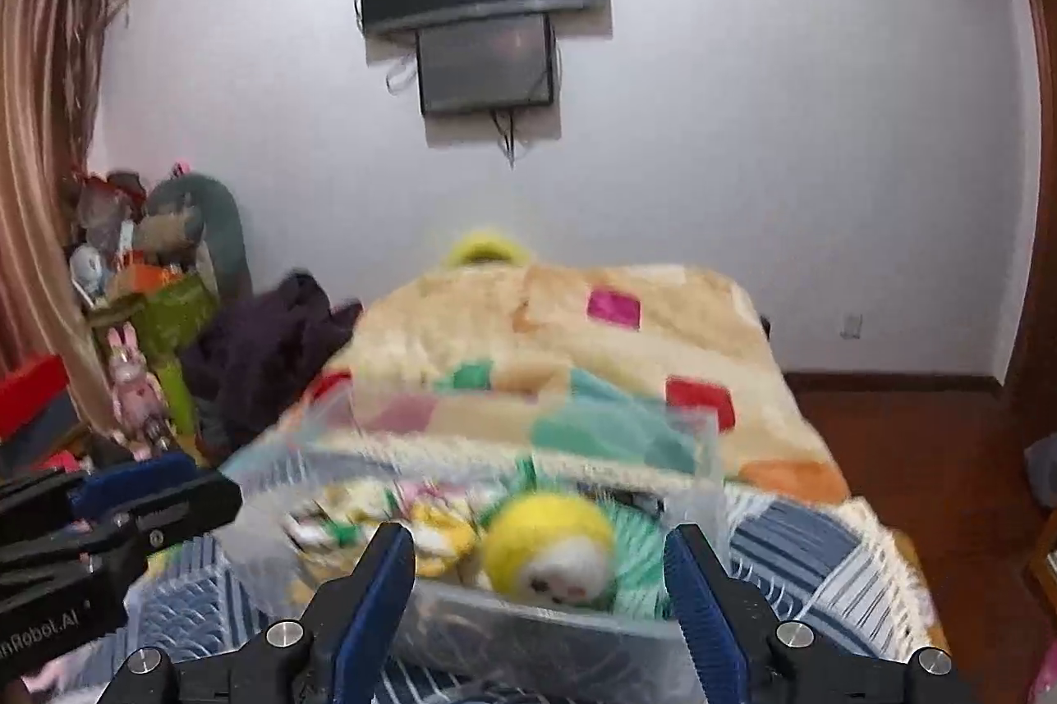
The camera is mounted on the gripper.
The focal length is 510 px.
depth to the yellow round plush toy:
0.169 meters.
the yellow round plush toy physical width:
0.048 meters.
